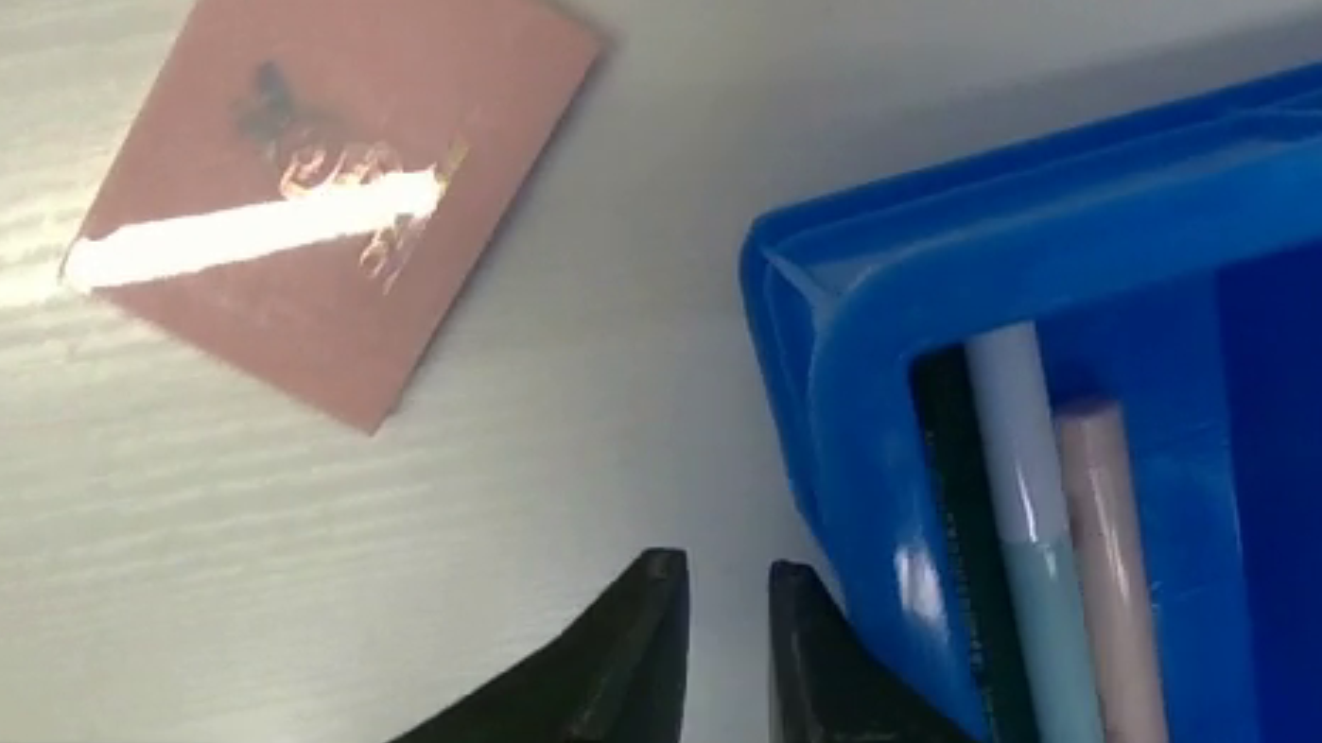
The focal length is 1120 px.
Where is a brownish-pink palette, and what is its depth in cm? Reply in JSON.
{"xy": [358, 97], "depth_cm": 16.8}
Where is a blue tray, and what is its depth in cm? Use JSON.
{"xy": [1147, 239], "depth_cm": 11.3}
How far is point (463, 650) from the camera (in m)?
0.20
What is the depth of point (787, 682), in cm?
10.8
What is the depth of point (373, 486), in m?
0.19
